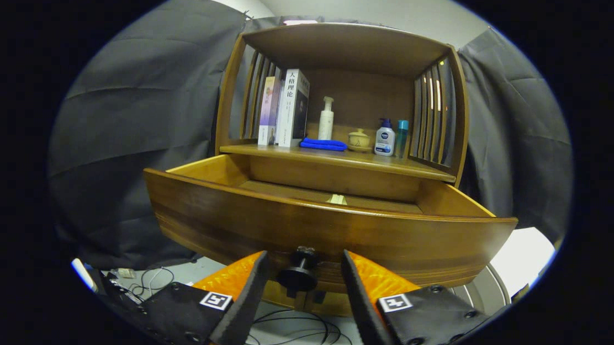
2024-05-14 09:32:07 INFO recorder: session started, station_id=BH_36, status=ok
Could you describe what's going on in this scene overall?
A wooden cabinet with a pulled-out drawer stands in front of dark grey fabric curtains, seen through a wide fisheye lens. Its upper shelf holds a few books, some bottles, a folded blue cloth and a small yellowish pot. Two gripper fingers with orange inner parts and square markers reach in from the bottom, and cables lie on the floor.
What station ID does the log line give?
BH_36
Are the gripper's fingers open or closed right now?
They are open.
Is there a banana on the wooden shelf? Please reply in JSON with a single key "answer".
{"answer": "no"}
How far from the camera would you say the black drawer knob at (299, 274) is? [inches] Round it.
5
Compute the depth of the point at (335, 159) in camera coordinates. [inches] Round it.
13
